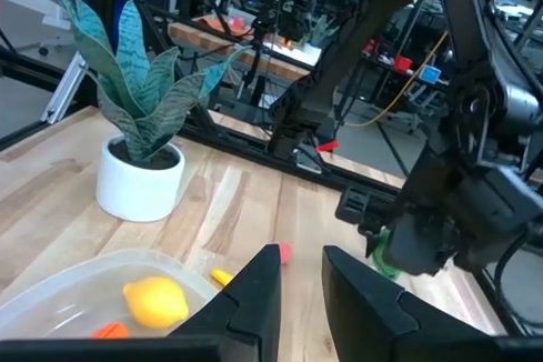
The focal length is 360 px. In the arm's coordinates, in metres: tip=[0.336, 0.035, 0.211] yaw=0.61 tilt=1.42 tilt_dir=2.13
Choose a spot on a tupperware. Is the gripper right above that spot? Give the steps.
Tupperware: pixel (89, 300)
Where the gripper would land: below the picture
Error right in the picture ≈ -0.110 m
Error up in the picture ≈ 0.138 m
Picture right, in the arm's axes = (cos(yaw), sin(yaw)) = (cos(0.61), sin(0.61)) = (0.820, 0.573)
Picture up, in the arm's axes = (-sin(yaw), cos(yaw)) = (-0.573, 0.820)
Move = error right × picture right + error up × picture up = -0.110 × (0.820, 0.573) + 0.138 × (-0.573, 0.820) = (-0.169, 0.050) m
New position = tip + move = (0.336, 0.035) + (-0.169, 0.050) = (0.167, 0.085) m
Length of the move = √((-0.169)² + 0.050²) = 0.176 m
Lined up (within 0.02 m)? 0.176 ≥ 0.02, so no
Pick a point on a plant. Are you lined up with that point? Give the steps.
Plant: pixel (139, 144)
Where the gripper would land: below the picture
Error right in the picture ≈ -0.131 m
Error up in the picture ≈ 0.300 m
Picture right, in the arm's axes = (cos(yaw), sin(yaw)) = (cos(0.61), sin(0.61)) = (0.820, 0.573)
Picture up, in the arm's axes = (-sin(yaw), cos(yaw)) = (-0.573, 0.820)
Move = error right × picture right + error up × picture up = -0.131 × (0.820, 0.573) + 0.300 × (-0.573, 0.820) = (-0.279, 0.171) m
New position = tip + move = (0.336, 0.035) + (-0.279, 0.171) = (0.057, 0.206) m
Length of the move = √((-0.279)² + 0.171²) = 0.327 m
Lined up (within 0.02 m)? 0.327 ≥ 0.02, so no
